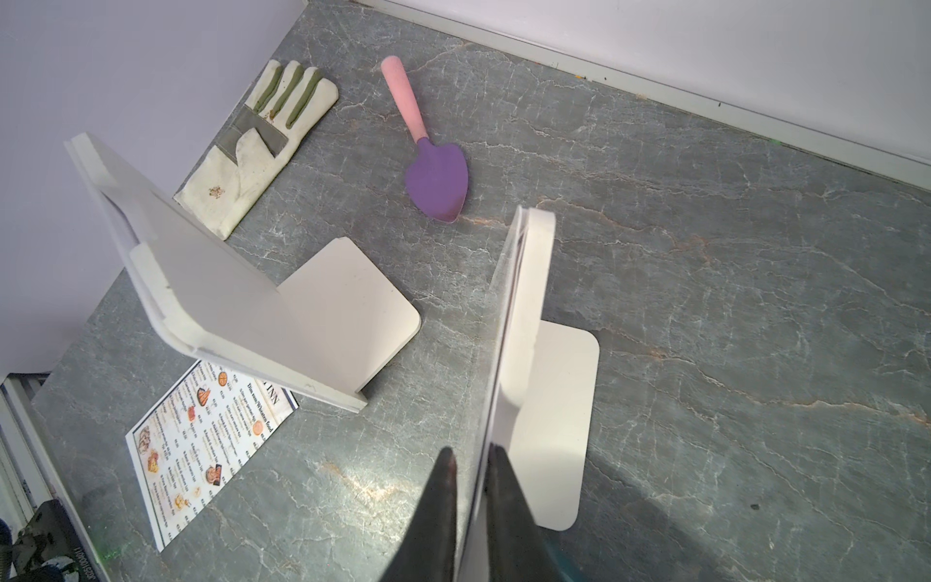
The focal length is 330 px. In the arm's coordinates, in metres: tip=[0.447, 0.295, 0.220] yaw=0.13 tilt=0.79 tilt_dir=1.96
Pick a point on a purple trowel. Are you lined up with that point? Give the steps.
Purple trowel: at (438, 172)
Going straight down, the gripper lands at: (527, 416)
Offset right in the image ≈ -0.087 m
Offset up in the image ≈ 0.233 m
Image right, in the arm's axes = (cos(yaw), sin(yaw)) = (cos(0.13), sin(0.13)) = (0.992, 0.130)
Image up, in the arm's axes = (-sin(yaw), cos(yaw)) = (-0.130, 0.992)
Move = offset right × image right + offset up × image up = -0.087 × (0.992, 0.130) + 0.233 × (-0.130, 0.992) = (-0.117, 0.220) m
Goal = tip + move = (0.447, 0.295) + (-0.117, 0.220) = (0.330, 0.515) m
Distance to move = √((-0.117)² + 0.220²) = 0.249 m
Lined up (within 0.02 m)? 0.249 ≥ 0.02, so no
